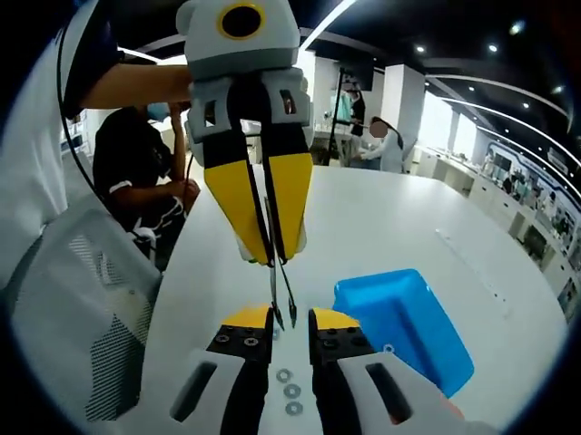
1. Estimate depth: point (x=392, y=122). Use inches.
129.2
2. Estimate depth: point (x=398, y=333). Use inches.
7.1
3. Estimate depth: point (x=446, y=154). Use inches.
89.7
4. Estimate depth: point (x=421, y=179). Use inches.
31.1
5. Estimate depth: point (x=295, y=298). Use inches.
9.0
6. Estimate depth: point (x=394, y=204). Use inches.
19.4
